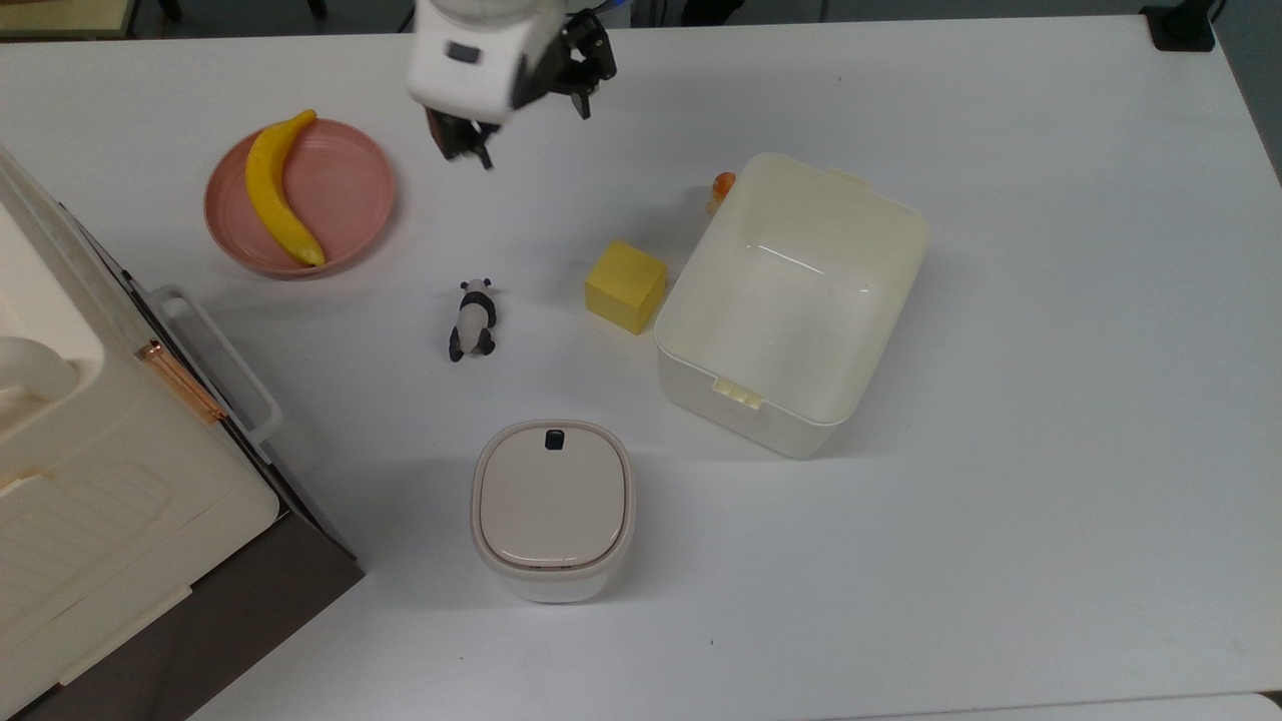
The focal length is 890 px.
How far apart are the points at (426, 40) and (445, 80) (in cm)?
2.7
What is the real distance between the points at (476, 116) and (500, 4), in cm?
6.7
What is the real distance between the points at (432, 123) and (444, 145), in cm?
1.9
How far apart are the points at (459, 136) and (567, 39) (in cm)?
11.2
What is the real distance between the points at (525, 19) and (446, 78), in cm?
5.9
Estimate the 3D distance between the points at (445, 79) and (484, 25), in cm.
4.0
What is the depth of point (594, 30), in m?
0.654
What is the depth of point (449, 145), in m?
0.674
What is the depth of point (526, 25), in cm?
53.5
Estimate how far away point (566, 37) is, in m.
0.656
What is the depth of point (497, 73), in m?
0.537
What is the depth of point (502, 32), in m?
0.534
